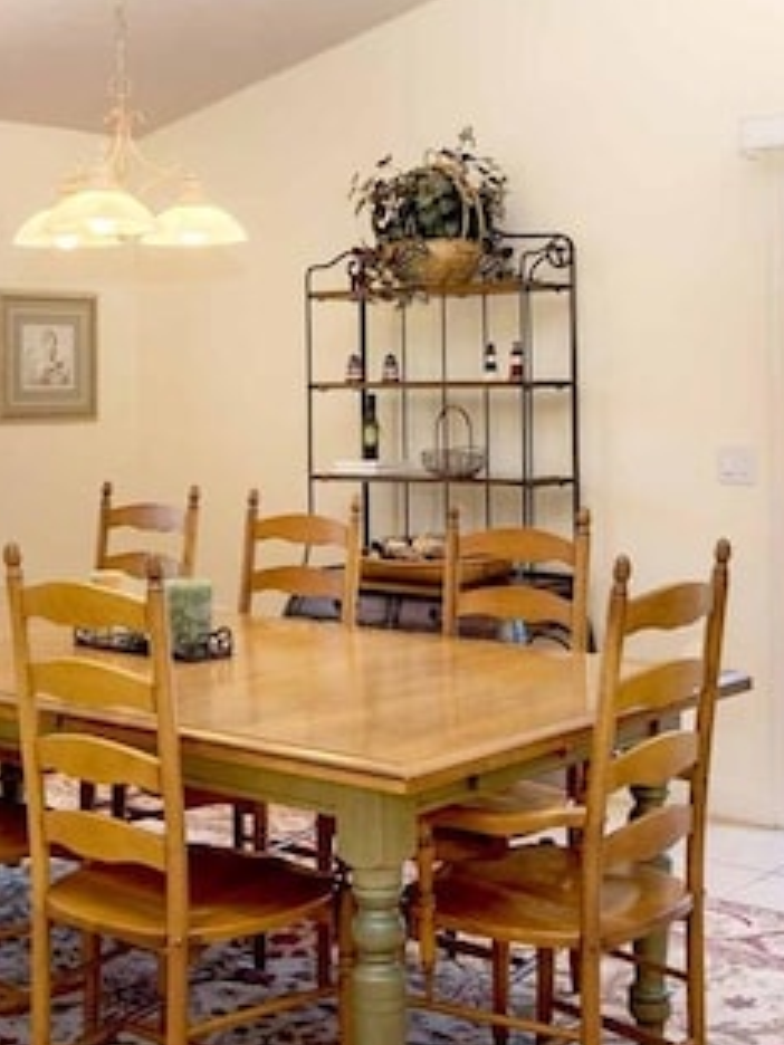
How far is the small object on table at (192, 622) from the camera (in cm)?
331.8
